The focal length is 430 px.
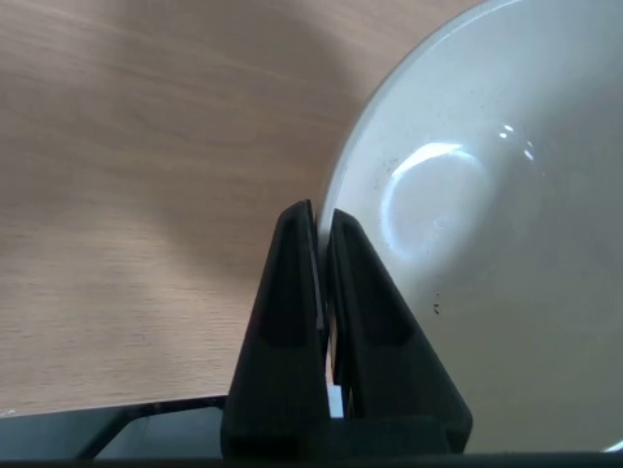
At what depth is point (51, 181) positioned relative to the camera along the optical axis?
0.14m

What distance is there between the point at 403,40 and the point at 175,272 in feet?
0.63

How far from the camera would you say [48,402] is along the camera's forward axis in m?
0.13

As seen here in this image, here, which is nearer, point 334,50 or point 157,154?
point 157,154

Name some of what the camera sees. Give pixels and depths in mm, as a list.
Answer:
- bowl (522,222): 199 mm

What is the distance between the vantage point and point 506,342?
7.61 inches

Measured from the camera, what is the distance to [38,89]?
0.478 feet

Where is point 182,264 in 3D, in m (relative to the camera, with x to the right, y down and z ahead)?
(-0.049, 0.012, 0.158)

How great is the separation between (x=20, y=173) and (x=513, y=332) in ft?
0.68

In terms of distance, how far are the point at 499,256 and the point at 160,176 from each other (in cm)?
15.4

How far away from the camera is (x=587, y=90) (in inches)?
6.69

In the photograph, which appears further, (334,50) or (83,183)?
(334,50)

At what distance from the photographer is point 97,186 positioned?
14.9 cm

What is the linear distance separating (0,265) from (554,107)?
212 millimetres

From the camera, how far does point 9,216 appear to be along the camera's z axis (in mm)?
132

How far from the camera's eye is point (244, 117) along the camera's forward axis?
187mm

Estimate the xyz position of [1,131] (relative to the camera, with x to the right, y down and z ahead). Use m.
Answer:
(-0.105, -0.035, 0.137)
